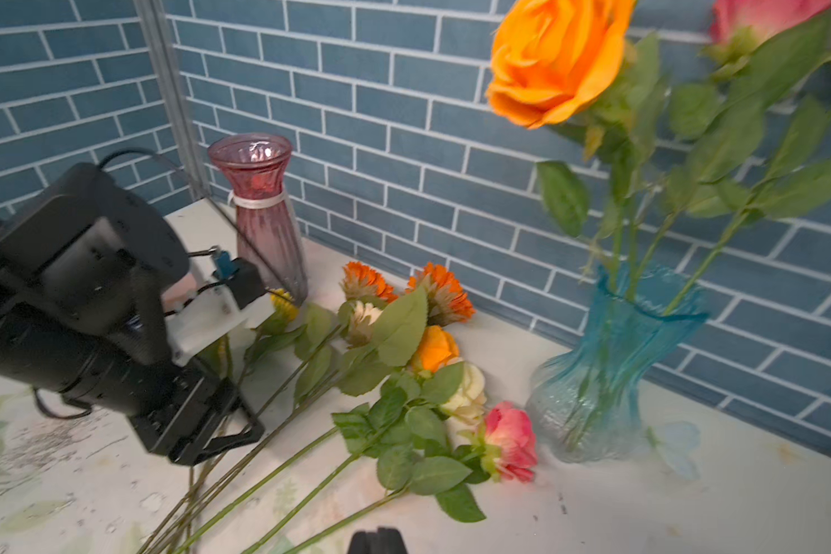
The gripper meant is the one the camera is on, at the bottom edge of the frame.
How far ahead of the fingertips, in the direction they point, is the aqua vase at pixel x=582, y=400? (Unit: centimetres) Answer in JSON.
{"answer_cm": 24.1}

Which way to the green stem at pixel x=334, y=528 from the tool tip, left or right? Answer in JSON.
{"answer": "left"}

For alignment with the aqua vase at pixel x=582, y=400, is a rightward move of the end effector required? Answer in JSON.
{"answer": true}

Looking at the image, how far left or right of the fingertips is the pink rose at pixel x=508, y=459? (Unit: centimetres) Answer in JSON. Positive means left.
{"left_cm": -14.3}

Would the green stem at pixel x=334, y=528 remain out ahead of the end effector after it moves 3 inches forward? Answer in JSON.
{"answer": true}

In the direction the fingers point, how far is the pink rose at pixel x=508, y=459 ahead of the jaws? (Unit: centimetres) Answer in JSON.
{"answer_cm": 23.2}

